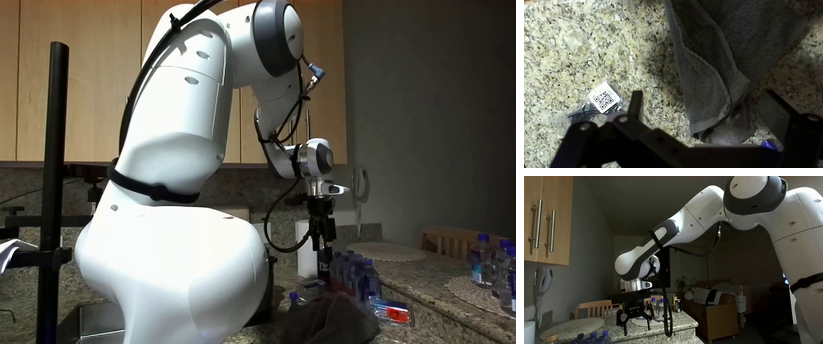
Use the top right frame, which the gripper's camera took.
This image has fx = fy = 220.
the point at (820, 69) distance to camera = 43.4 centimeters
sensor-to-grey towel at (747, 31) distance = 35.9 centimeters
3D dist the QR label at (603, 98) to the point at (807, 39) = 42.0 centimeters
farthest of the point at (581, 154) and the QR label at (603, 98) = the QR label at (603, 98)
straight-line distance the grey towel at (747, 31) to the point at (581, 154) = 33.5 centimeters
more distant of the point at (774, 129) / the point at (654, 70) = the point at (654, 70)
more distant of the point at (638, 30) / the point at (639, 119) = the point at (638, 30)
